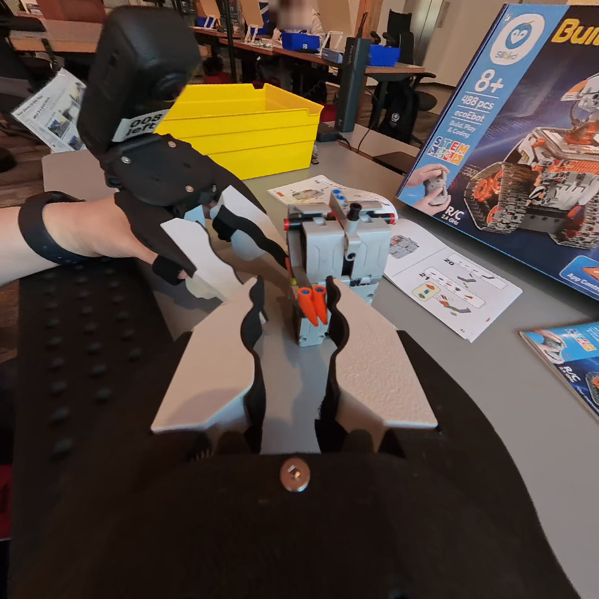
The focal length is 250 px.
**Depth of the spot at pixel (235, 266) from the viewer?
A. 61.8 centimetres B. 29.4 centimetres**
B

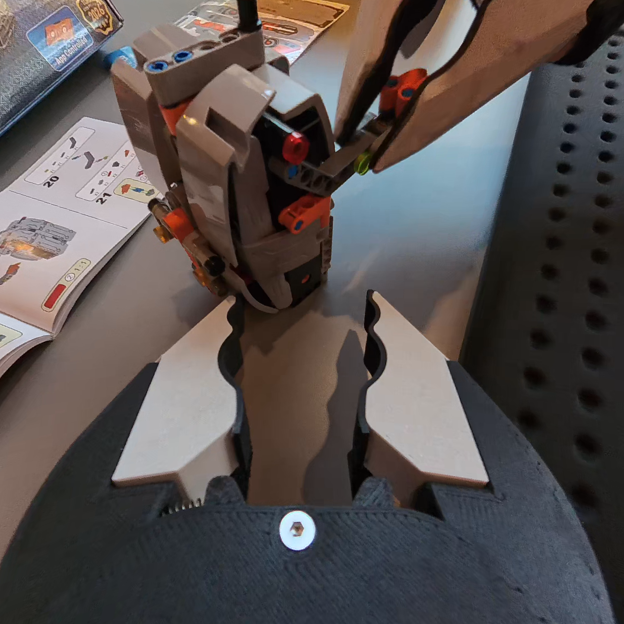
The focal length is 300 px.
**Depth of the dark grey angled beam at (320, 175) from the viewer?
A. 16.4 centimetres B. 10.7 centimetres**
B

